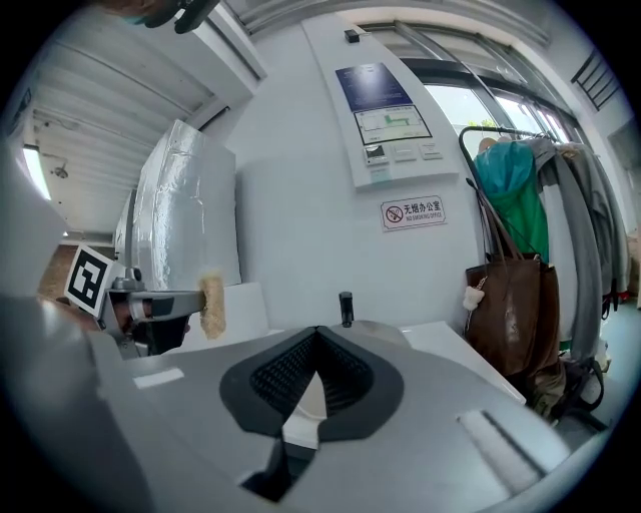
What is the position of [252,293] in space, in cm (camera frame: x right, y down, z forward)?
(-29.1, 17.9, 61.2)

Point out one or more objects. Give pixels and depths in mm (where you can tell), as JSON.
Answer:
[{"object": "scrubber", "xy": [211, 303], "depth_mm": 165}, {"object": "brown bag", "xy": [510, 312]}]

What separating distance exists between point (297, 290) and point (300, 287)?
19 millimetres

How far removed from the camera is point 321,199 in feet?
2.040

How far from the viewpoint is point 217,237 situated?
0.550 metres

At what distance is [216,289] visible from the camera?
0.564 feet

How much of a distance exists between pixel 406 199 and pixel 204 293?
66.2 centimetres

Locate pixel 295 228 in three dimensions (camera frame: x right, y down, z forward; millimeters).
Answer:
(-105, -98, 643)

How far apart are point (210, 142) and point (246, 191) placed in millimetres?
303

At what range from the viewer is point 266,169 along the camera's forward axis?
700 mm

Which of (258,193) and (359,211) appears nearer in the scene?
(359,211)

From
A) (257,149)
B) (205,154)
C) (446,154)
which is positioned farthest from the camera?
(257,149)

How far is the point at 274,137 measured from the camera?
0.703 m

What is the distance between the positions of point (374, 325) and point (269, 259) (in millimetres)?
501

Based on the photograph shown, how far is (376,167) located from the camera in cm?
52.2

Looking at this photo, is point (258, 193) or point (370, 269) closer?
point (370, 269)

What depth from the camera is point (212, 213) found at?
0.537 m

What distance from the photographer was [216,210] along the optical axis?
0.556 m
